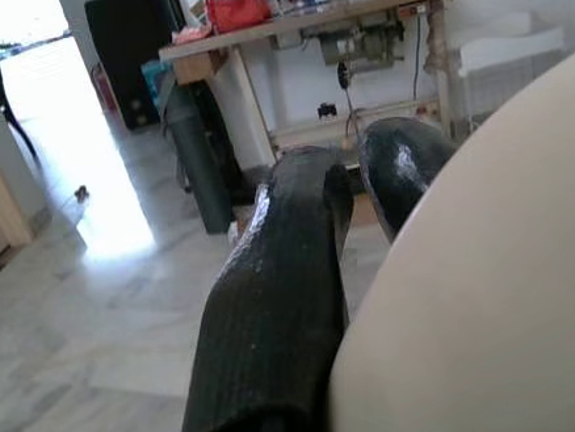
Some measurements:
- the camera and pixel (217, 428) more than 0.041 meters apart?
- Yes
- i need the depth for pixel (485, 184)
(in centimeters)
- Estimated at 7.9 centimeters.
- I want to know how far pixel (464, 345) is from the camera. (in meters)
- That's 0.072 meters.
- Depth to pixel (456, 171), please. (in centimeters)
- The camera is 8.7 centimeters from pixel (456, 171).
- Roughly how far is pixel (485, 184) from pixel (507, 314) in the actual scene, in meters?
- About 0.021 meters.
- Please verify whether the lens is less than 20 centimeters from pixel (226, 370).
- Yes
